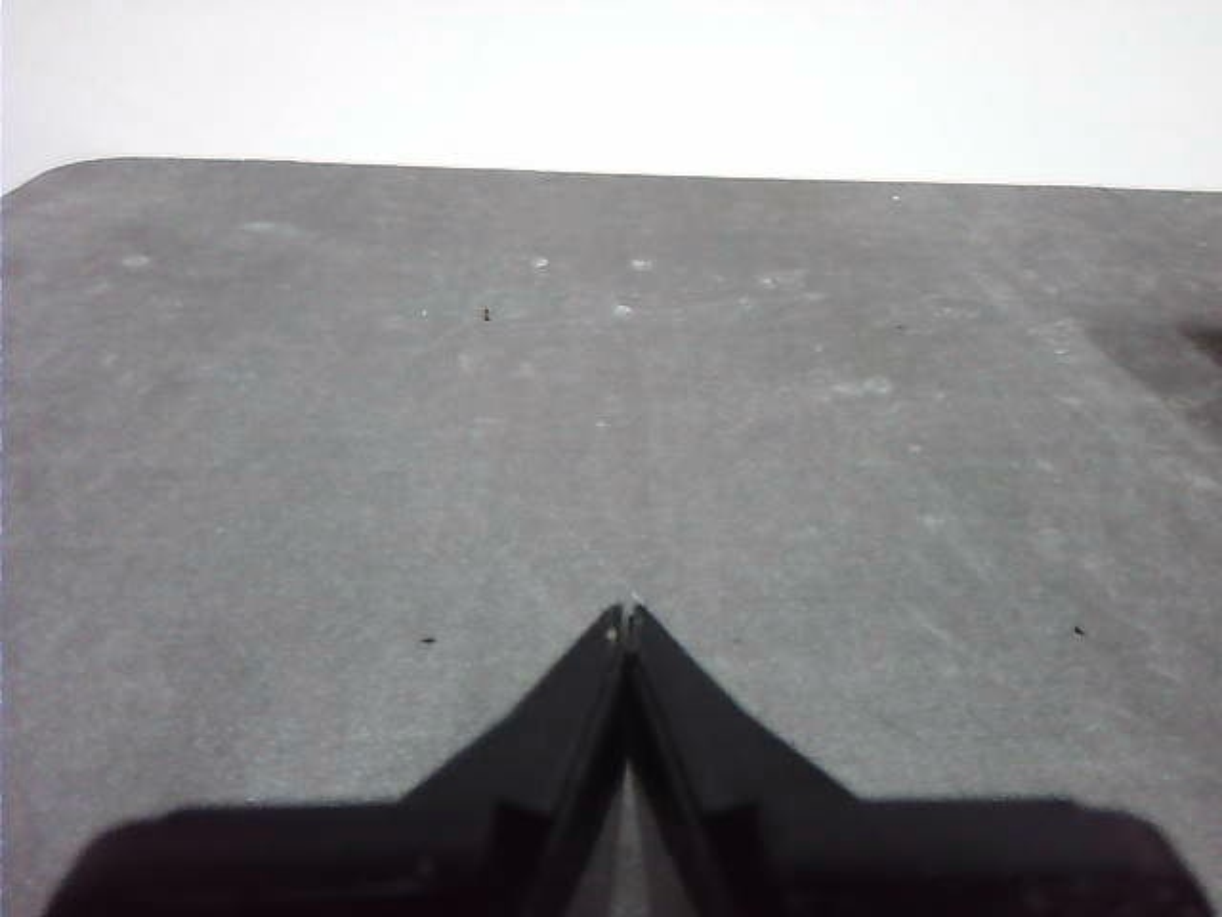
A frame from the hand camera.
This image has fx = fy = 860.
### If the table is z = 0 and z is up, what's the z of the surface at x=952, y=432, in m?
0.000 meters

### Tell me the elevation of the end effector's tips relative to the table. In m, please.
0.111 meters

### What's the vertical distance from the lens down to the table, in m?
0.208 meters

